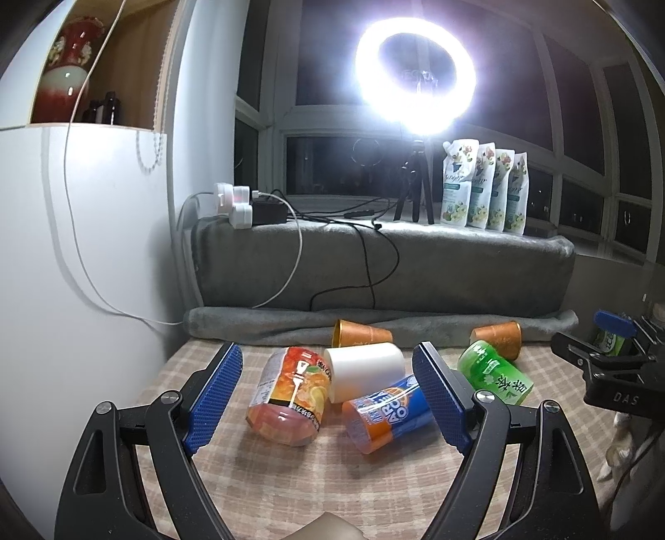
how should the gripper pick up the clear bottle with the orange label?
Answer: grip it gently around the middle
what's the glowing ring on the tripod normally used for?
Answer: it's used to give even lighting for photos or videos.
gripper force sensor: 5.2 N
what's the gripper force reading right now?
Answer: the gripper force sensor reads 5.2 N.
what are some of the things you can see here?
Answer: a ring light, pouches, cups, a bottle, a vase
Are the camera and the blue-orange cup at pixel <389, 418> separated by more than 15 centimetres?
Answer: Yes
